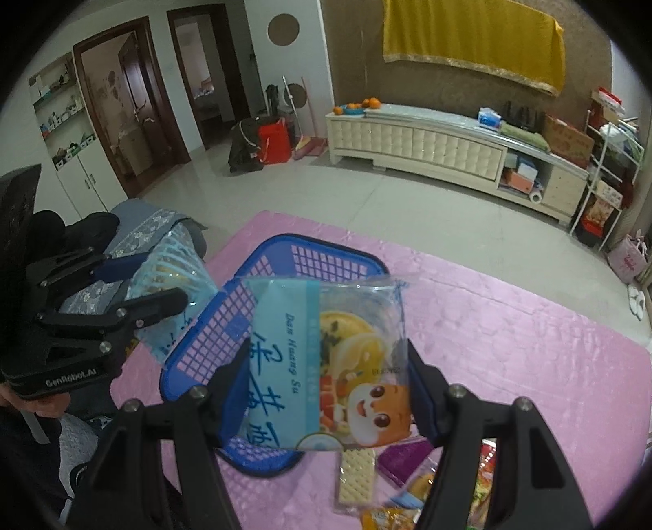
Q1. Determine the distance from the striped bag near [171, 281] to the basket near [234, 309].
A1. 7.1 inches

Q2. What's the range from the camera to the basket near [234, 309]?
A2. 12.0 inches

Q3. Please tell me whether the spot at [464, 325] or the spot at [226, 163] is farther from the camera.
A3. the spot at [226, 163]

